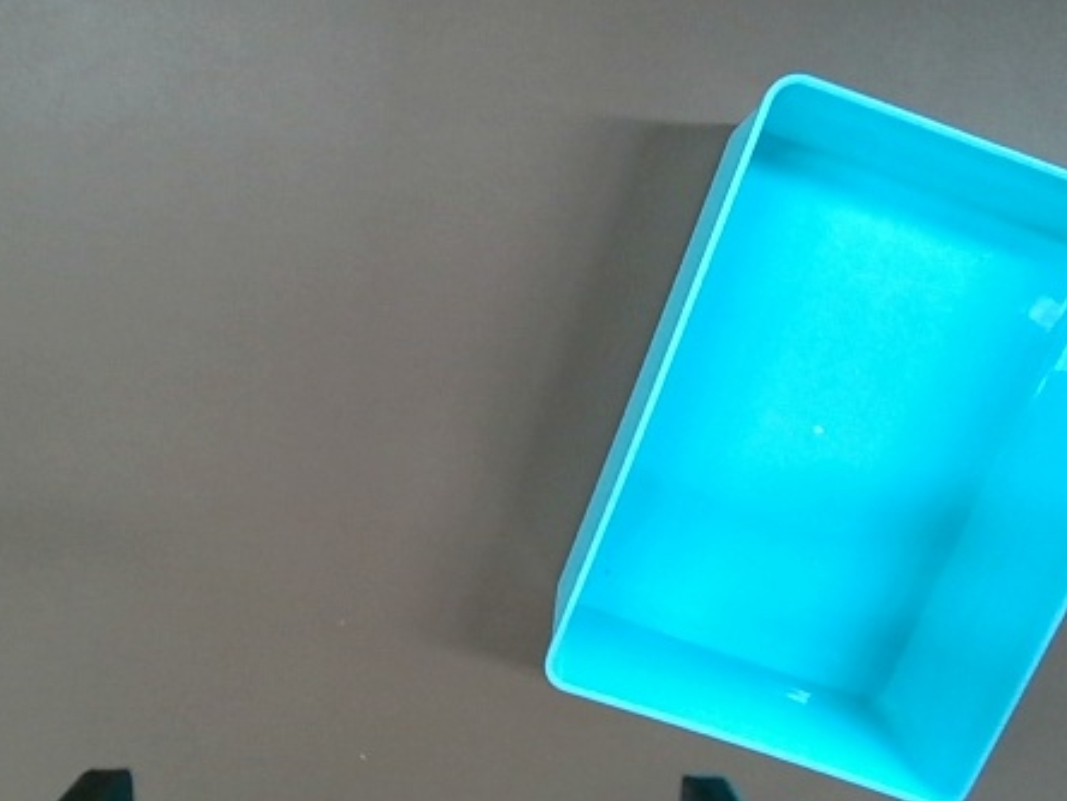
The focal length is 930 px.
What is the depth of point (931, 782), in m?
0.50
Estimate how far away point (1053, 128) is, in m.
0.51
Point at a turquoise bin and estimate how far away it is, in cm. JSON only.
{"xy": [933, 340], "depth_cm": 54.0}
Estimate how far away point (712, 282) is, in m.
0.54
